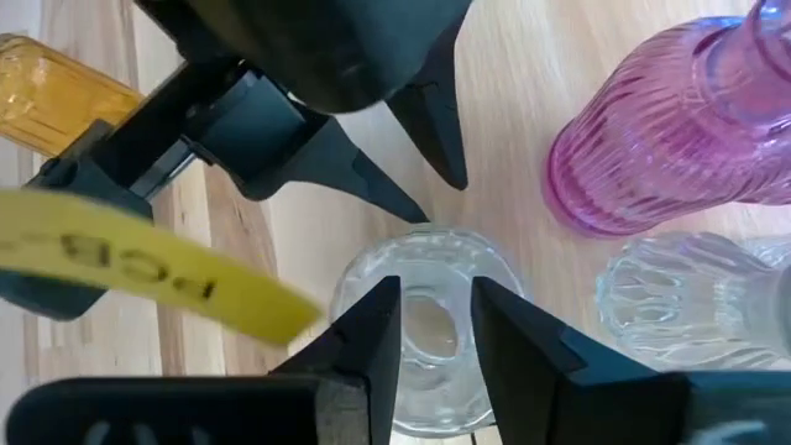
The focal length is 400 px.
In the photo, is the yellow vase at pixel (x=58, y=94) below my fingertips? No.
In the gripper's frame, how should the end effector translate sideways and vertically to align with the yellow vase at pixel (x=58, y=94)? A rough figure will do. 19 cm to the left and 5 cm up.
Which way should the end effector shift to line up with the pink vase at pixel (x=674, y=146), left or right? Right.
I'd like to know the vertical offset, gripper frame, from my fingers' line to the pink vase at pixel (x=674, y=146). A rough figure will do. 3 cm up.
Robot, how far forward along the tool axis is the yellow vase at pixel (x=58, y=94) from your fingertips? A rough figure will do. 12 cm.
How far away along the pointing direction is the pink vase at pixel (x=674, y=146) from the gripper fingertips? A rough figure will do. 3 cm.
